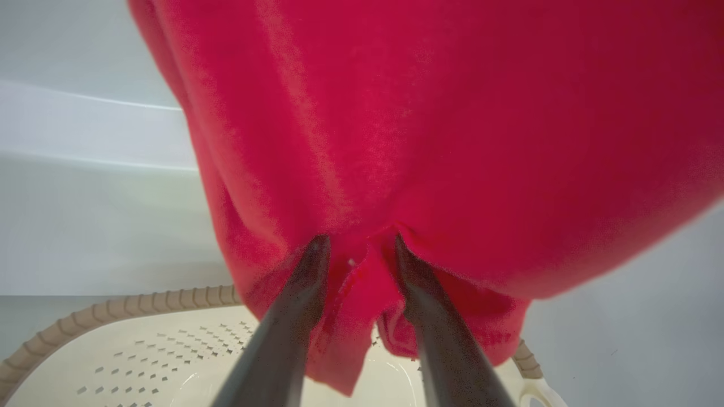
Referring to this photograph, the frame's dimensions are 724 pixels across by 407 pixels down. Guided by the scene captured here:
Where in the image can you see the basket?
[142,351]

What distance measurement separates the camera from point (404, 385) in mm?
236

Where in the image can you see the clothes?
(423, 113)
